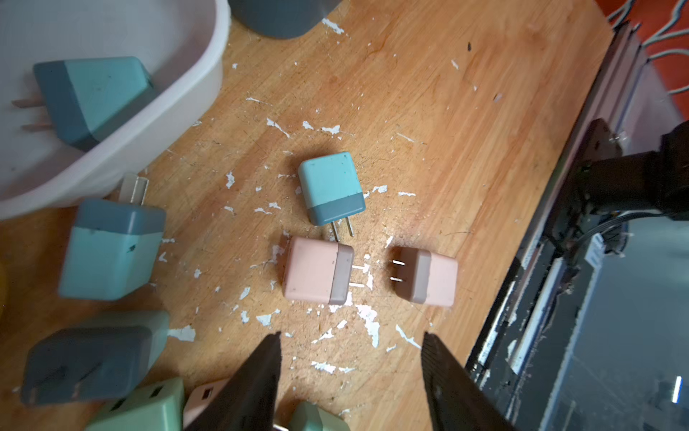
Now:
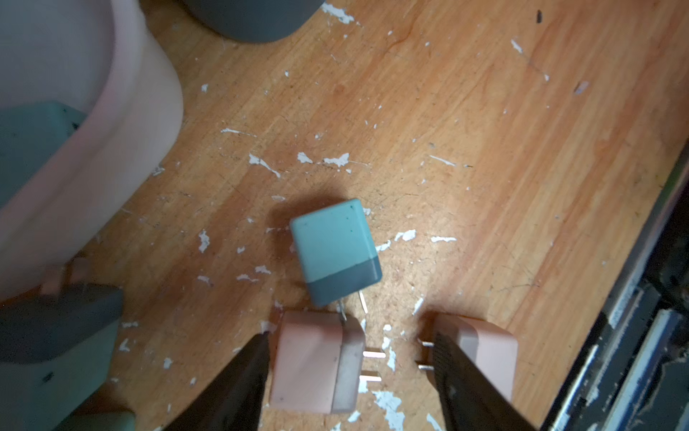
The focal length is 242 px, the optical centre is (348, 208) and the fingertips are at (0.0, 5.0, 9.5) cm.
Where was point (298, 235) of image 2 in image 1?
[306, 172]
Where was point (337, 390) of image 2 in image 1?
[334, 285]
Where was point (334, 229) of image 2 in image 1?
[332, 169]
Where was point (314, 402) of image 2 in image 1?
[317, 293]
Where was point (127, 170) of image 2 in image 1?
[194, 110]
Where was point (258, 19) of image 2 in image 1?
[278, 22]
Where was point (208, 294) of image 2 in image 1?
[232, 221]
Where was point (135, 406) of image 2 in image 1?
[169, 306]
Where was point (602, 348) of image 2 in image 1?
[518, 283]
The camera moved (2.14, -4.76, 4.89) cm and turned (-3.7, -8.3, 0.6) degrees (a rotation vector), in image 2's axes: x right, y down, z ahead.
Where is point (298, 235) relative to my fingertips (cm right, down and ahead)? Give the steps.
Same point in image 1: (306, 172)
Lens distortion: small
With the camera's turn undone = (306, 172) rotated by (3.7, 8.3, -0.6) degrees = (341, 157)
Parallax in y = 157 − 235 = -78 px
Pixels from centre = 157 − 208 = -51 px
Depth = (focal length × move down − pixels from centre × move ahead) / parallax = (242 × (-4.76) − (-51) × 4.89) / (-78) = (-1151.92 − (-249.39)) / (-78) = -902.53 / (-78) = 11.6 cm
Right of the camera = (x − centre x) × depth / focal length = (298 − 348) × 11.6 / 242 = -2.4 cm
Down from the camera = (y − centre y) × depth / focal length = (235 − 208) × 11.6 / 242 = 1.3 cm
From the fingertips = (right, down, depth) − fingertips = (-2.4, 1.3, 11.6) − (0.0, 5.0, 9.5) = (-2.4, -3.7, 2.1) cm
Between the fingers? no
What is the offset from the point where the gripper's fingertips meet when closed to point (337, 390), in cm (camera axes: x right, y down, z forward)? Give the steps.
Same point in image 1: (334, 285)
Lens distortion: small
With the camera's turn undone = (334, 285) rotated by (3.7, 8.3, -0.6) degrees = (370, 268)
Parallax in y = 268 − 390 = -122 px
Pixels from centre = 268 − 208 = 60 px
Depth = (focal length × move down − pixels from centre × move ahead) / parallax = (242 × (-4.76) − 60 × 4.89) / (-122) = (-1151.92 − 293.4) / (-122) = -1445.32 / (-122) = 11.8 cm
Right of the camera ≈ -0.5 cm
Down from the camera ≈ 8.4 cm
From the fingertips = (right, down, depth) − fingertips = (-0.5, 8.4, 11.8) − (0.0, 5.0, 9.5) = (-0.5, 3.4, 2.3) cm
Between the fingers? no
